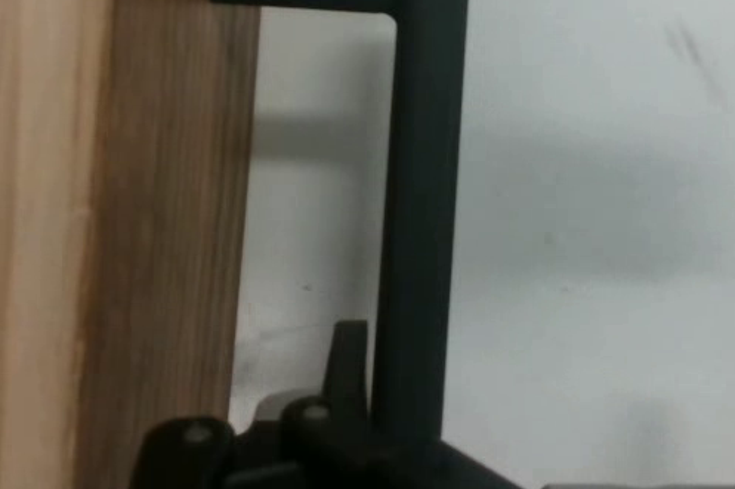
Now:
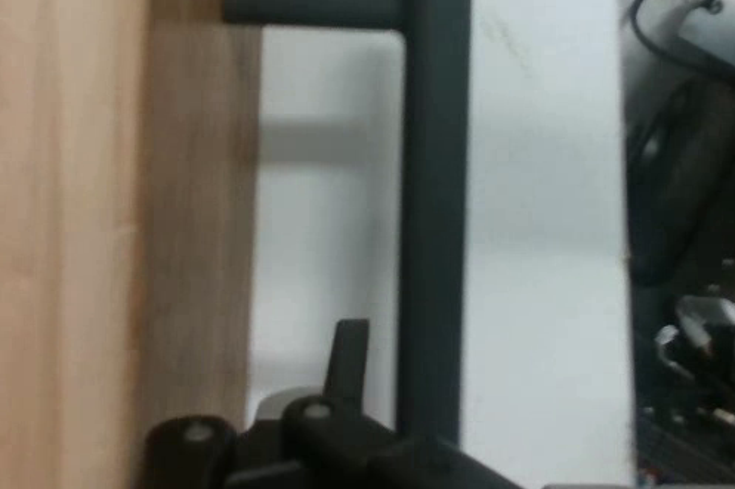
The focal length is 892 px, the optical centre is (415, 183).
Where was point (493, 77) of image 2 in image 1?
[676, 89]
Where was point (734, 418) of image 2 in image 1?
out of view
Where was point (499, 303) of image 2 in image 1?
[677, 327]
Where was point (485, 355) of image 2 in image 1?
[662, 381]
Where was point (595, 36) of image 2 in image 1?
out of view
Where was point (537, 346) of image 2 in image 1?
[718, 374]
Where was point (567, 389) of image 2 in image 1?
out of view
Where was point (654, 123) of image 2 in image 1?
out of view
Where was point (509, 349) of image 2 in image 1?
[687, 376]
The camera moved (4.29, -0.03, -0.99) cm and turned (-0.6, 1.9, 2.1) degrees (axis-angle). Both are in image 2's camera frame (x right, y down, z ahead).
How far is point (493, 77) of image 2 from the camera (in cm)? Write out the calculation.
Match in image 1: (676, 89)
Lens distortion: small
Corrected for the turn = (676, 89) rotated by (0.6, -1.9, -2.1) degrees = (641, 72)
Disparity in x = 641 - 493 = 148 px
Pixels from centre = 641 - 415 = 226 px
Depth = (focal length * move right - pixels from centre * move ahead) / disparity = (892 * 4.29 - 226 * (-0.99)) / 148 = (3826.68 - (-223.74)) / 148 = 4050.42 / 148 = 27.4 cm
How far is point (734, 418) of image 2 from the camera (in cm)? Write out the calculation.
Match in image 1: out of view, so can't triangulate
Estimated depth ~ 63.3 cm
